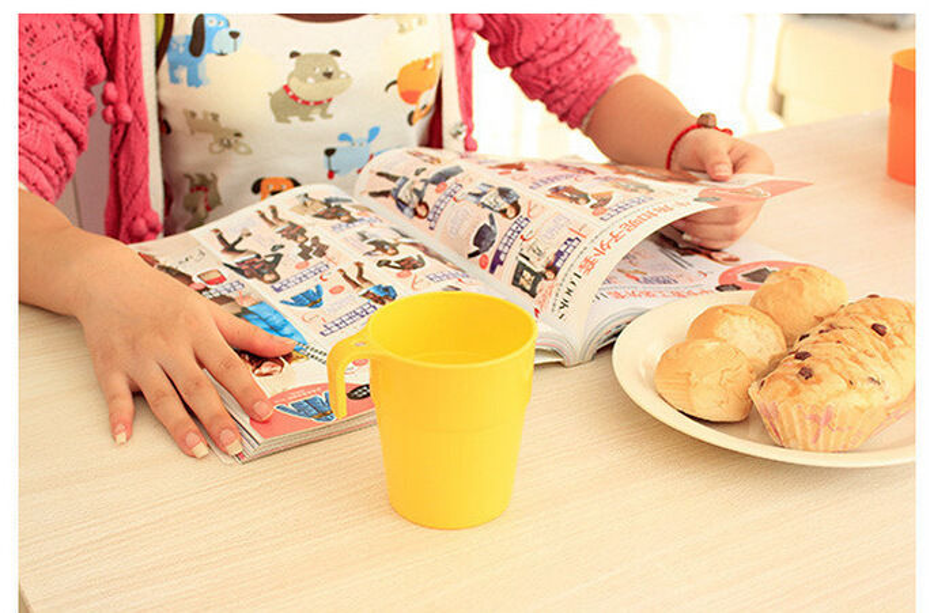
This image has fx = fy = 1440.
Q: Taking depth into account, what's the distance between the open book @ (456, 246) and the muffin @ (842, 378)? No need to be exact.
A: Around 29 centimetres.
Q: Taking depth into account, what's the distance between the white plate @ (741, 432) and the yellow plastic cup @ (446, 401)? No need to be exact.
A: Around 17 centimetres.
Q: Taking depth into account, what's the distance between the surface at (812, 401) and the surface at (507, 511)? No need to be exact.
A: Around 16 centimetres.
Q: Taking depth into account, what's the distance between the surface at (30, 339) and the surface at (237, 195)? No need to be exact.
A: Around 33 centimetres.
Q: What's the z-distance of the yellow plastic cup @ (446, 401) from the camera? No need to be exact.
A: Around 65 centimetres.
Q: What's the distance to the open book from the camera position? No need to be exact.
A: Depth: 91 centimetres.
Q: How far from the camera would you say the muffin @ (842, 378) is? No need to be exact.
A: 71 centimetres or so.
